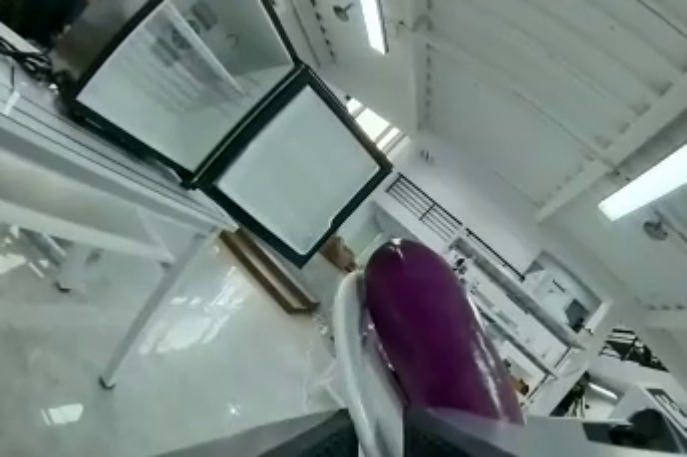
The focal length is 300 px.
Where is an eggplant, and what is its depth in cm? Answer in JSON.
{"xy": [429, 335], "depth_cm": 11.9}
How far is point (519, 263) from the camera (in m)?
4.176
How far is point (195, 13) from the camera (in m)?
0.606
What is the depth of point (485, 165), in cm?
390.9
